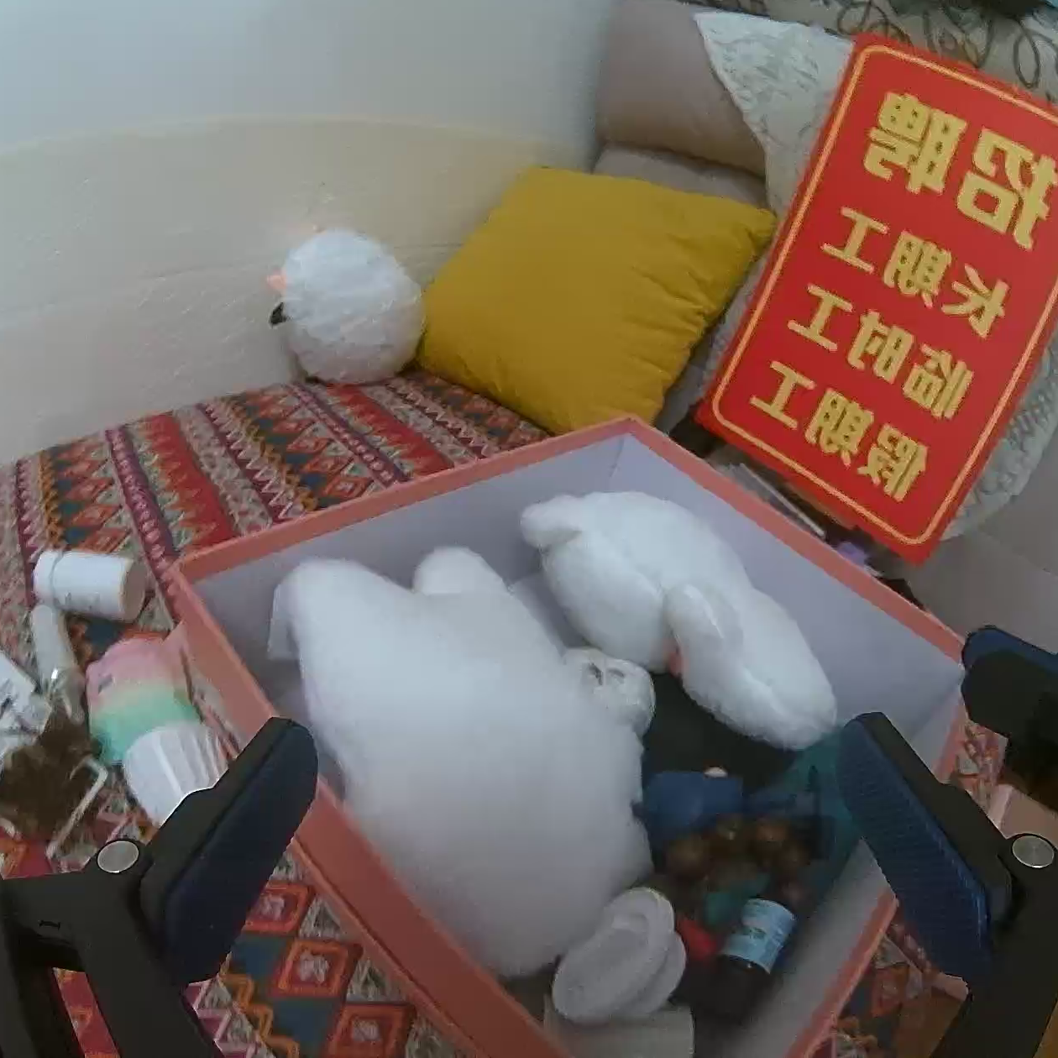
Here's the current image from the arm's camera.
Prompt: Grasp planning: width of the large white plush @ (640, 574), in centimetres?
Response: ~8.3 cm

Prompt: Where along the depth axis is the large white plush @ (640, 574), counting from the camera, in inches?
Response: ~13.1 in

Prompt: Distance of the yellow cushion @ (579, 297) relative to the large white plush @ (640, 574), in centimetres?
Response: ~42.4 cm

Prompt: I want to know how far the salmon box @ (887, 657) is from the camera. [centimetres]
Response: ~35.9 cm

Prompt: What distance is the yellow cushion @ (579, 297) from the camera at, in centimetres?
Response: ~65.1 cm

